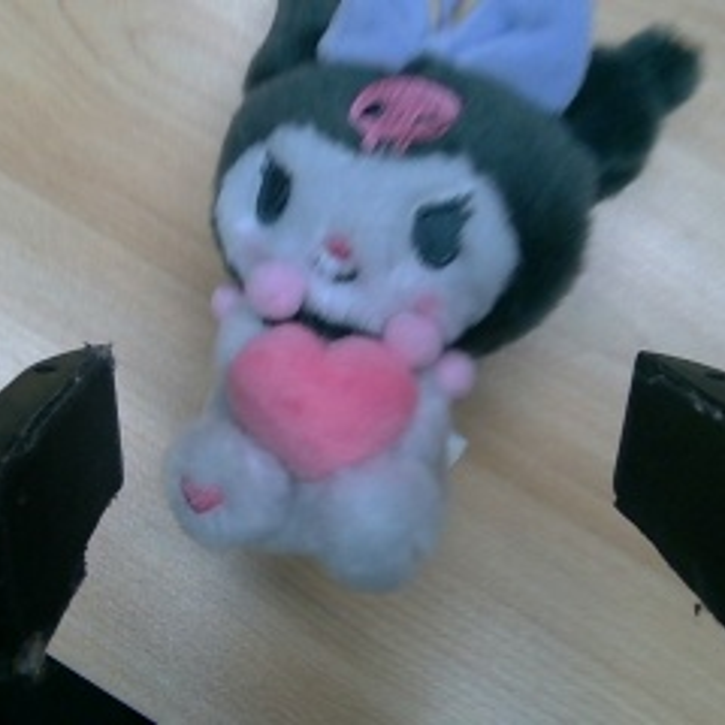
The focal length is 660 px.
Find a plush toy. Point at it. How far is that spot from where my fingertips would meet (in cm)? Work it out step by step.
Where the fingertips would meet: at (365, 400), depth ≈ 11.2 cm
Plush toy: at (439, 128), depth ≈ 11.0 cm
Forward = object depth - fingertip depth = 11.0 - 11.2 = -0.2 cm
Right of the fingertips ≈ 1.2 cm
Down from the fingertips ≈ -4.6 cm
Distance = √(forward² + right² + down²) = √((-0.2)² + 1.2² + (-4.6)²) = 4.8 cm
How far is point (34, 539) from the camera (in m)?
0.072
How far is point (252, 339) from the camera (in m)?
0.114
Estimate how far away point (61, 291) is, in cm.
16.1
